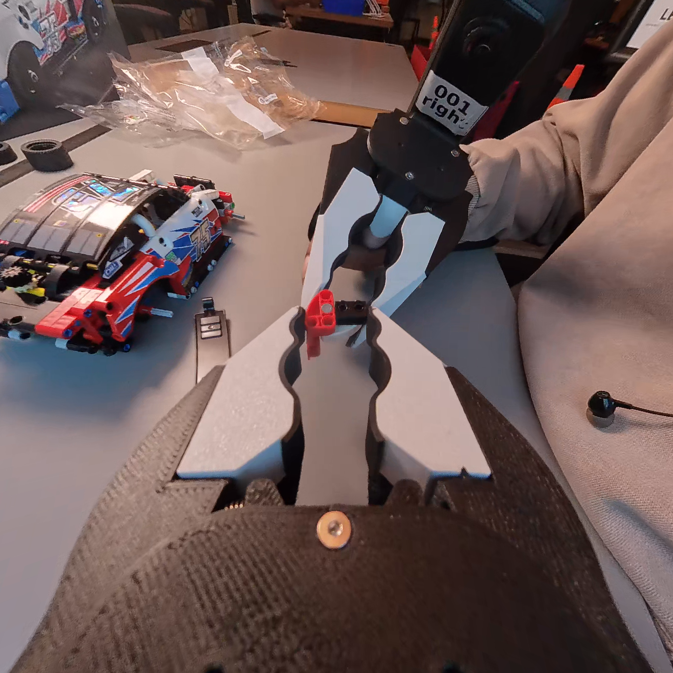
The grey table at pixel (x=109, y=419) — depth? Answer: ~7.0 inches
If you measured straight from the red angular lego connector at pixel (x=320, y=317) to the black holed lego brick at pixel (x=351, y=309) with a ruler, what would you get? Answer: ~0.6 inches
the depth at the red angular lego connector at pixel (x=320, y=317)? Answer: ~5.5 inches
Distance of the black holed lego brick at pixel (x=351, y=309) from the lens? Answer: ~5.7 inches
